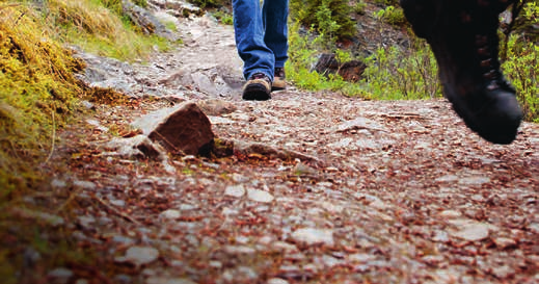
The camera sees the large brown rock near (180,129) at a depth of 75 in.
